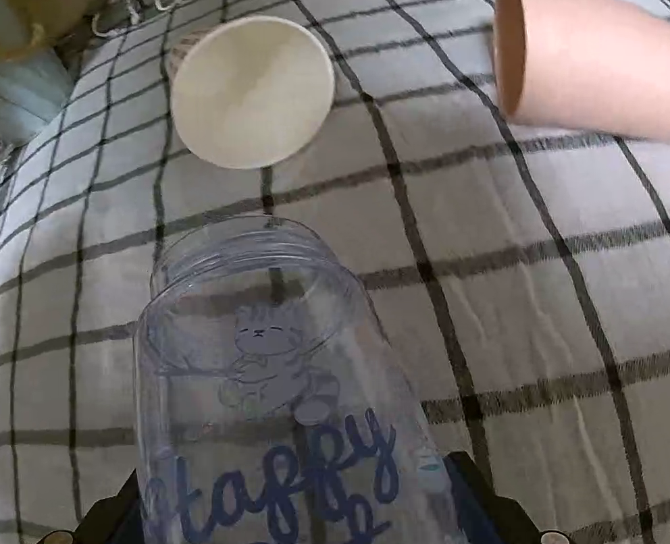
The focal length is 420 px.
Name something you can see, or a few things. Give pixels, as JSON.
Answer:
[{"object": "clear cup", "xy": [299, 491]}]

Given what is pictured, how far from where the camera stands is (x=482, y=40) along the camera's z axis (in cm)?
21.1

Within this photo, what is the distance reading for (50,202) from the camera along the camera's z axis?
0.253 metres

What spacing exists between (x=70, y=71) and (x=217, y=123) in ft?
1.105

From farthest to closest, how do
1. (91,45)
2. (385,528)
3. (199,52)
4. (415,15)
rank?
(91,45)
(415,15)
(199,52)
(385,528)

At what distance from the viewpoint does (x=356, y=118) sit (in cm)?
20.1

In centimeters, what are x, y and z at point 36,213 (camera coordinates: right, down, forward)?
(-22.1, -5.5, 25.4)

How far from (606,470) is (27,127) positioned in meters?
0.501

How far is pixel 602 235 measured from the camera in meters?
0.144

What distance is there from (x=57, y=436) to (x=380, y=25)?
1.014 ft

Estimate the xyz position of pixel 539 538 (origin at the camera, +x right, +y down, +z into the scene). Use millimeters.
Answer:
(44, 53, 65)

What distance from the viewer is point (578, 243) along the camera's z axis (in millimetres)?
145

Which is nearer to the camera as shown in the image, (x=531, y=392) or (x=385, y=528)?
(x=385, y=528)

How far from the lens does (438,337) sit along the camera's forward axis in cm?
14.3

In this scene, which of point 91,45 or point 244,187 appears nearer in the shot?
point 244,187

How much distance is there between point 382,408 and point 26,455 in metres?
0.208

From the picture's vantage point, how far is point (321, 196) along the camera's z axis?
0.184 m

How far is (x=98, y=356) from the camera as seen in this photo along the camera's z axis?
17.9cm
